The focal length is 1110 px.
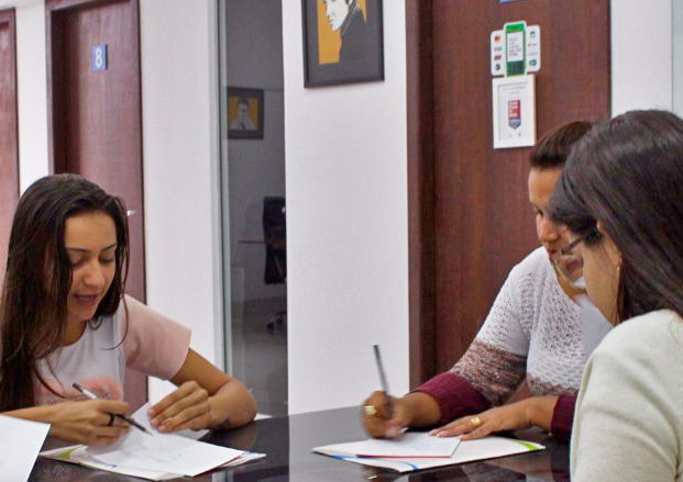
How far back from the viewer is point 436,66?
4.08 metres

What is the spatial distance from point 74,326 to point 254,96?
2.67 m

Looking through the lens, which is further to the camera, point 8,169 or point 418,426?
point 8,169

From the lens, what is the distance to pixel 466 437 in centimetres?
213

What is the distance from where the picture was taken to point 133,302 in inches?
101

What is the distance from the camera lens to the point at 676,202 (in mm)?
1201

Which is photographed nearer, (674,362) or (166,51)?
(674,362)

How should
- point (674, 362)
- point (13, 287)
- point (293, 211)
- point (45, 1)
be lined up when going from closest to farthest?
point (674, 362) < point (13, 287) < point (293, 211) < point (45, 1)

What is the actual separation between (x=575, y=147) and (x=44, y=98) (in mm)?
5009

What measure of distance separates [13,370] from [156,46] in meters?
3.23

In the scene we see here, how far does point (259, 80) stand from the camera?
488 centimetres

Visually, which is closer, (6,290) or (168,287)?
(6,290)

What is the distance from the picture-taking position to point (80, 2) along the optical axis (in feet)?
18.4

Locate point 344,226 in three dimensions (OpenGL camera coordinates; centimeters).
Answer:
(1, 6, -437)

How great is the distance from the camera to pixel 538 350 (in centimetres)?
250

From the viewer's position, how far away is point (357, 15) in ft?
13.8

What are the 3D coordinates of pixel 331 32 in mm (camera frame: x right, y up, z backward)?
(-40, 811, -4325)

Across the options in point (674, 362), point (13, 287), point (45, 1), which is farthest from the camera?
point (45, 1)

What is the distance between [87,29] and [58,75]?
317 millimetres

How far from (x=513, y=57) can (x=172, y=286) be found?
7.03ft

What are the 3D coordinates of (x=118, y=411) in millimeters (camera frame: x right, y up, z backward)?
(-414, -316, -2039)

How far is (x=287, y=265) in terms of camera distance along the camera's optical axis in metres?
4.65

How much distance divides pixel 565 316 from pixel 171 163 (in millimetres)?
3078
